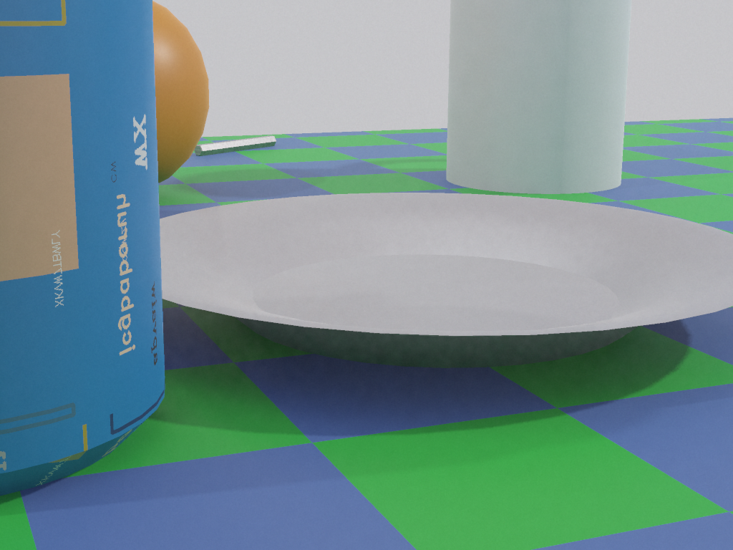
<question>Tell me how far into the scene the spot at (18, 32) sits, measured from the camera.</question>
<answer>15.6 centimetres</answer>
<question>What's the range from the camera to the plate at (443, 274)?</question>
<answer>30.0 centimetres</answer>
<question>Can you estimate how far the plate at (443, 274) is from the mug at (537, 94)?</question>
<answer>16.8 centimetres</answer>
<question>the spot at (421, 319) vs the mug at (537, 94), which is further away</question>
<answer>the mug at (537, 94)</answer>
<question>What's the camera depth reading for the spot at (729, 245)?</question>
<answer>28.4 centimetres</answer>
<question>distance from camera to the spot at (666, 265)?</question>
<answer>28.4 centimetres</answer>
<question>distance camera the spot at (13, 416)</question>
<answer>16.6 centimetres</answer>
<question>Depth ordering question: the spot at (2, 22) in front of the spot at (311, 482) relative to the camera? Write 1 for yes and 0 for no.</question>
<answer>1</answer>
